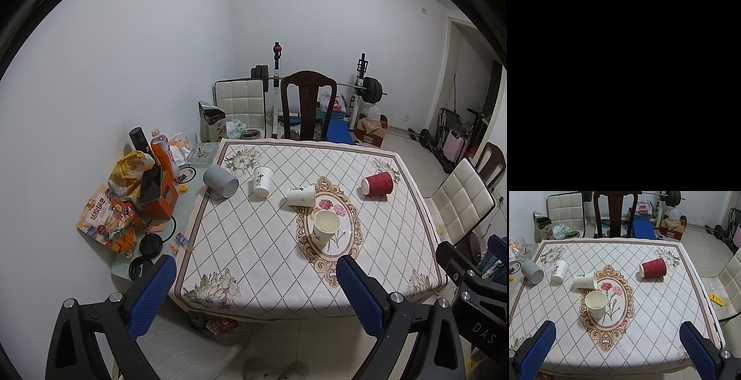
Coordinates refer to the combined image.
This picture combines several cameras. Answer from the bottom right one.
[request] I need the actual distance from the cream cup at (595, 304) to the dark wooden chair at (615, 211), not the on-screen one.
[reply] The distance is about 114.0cm.
[request] what depth is the dark wooden chair at (615, 211) at
[reply] I'd say 132.9cm.
[request] Next: the red paper cup at (653, 268) or the cream cup at (595, 304), which is closer to the camera?
[reply] Going with the cream cup.
[request] If I'm looking through this camera, how far away is the grey mug at (532, 273)?
[reply] I'd say 57.3cm.
[request] What's the spatial distance between the white paper cup at (584, 280) and point (555, 320)?
[reply] Best guess: 19.8cm.
